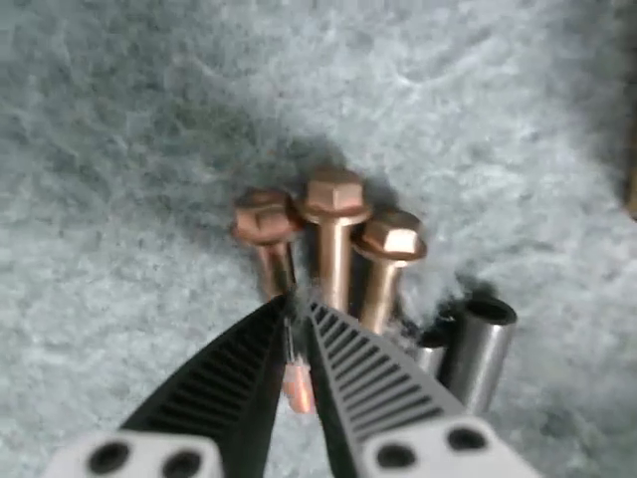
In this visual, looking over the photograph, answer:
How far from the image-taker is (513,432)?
0.157 m

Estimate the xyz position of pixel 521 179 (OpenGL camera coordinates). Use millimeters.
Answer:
(56, 17, -125)

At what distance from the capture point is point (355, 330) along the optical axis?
0.109 meters

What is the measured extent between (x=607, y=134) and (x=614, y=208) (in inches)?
0.85

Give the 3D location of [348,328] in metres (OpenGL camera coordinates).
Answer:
(0.007, -0.022, -0.109)

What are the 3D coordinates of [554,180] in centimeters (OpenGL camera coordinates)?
(6.5, 1.6, -12.5)

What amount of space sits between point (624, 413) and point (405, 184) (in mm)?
114

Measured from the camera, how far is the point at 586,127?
120 mm

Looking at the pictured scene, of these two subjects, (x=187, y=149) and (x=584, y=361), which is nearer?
(x=187, y=149)

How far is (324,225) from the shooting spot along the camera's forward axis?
118mm

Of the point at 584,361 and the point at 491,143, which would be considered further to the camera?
the point at 584,361

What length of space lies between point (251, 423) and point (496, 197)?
88mm

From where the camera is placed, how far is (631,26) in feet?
0.364

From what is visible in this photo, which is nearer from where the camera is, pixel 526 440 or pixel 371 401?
pixel 371 401

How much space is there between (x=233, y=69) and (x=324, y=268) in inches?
2.27

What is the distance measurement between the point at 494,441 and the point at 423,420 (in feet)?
0.040

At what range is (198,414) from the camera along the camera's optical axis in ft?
0.279

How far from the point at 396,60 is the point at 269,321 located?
0.243 feet

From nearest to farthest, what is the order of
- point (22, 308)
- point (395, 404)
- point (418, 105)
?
1. point (395, 404)
2. point (418, 105)
3. point (22, 308)

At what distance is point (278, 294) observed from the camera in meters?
0.132

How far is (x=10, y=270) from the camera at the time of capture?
137mm

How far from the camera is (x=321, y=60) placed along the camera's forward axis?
0.115 meters

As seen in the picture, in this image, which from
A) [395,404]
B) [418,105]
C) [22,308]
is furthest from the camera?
[22,308]
